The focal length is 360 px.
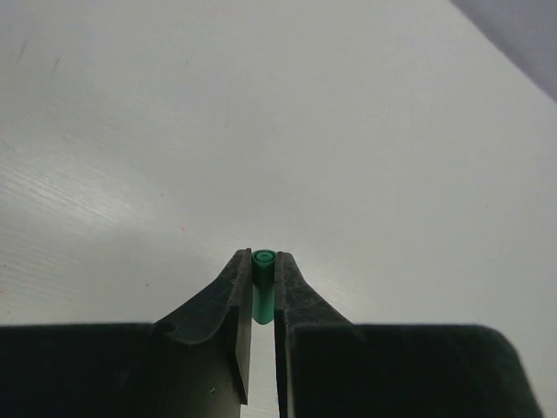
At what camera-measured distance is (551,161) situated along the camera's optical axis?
493mm

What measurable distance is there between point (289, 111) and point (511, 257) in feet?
1.109

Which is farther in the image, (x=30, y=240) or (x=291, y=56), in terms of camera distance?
(x=291, y=56)

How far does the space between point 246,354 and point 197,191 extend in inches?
8.56

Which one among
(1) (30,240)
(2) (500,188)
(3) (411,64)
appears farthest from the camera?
(2) (500,188)

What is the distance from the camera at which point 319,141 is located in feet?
1.130

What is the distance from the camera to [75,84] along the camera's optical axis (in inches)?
10.42

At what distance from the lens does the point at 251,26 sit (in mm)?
325

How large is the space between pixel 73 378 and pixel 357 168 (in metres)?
0.348

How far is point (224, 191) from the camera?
0.304m

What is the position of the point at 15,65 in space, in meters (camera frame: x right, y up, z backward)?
(-0.183, 0.099, -0.251)

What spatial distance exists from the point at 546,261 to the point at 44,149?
1.896ft

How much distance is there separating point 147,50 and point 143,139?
0.236 feet

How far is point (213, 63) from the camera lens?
308 mm

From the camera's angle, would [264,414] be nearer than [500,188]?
Yes

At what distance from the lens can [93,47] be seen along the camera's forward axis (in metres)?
0.271

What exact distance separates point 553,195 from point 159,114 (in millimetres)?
517

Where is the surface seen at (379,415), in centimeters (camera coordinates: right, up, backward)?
(0.8, -1.7, -2.8)

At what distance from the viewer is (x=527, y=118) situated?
47.8 cm

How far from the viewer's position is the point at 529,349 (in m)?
0.447

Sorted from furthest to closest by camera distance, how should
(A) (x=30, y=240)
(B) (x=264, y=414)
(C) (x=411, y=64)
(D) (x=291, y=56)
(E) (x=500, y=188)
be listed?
(E) (x=500, y=188) → (C) (x=411, y=64) → (D) (x=291, y=56) → (B) (x=264, y=414) → (A) (x=30, y=240)

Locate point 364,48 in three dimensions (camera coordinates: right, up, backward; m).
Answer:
(0.088, 0.166, -0.374)

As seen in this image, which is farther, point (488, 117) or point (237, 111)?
point (488, 117)
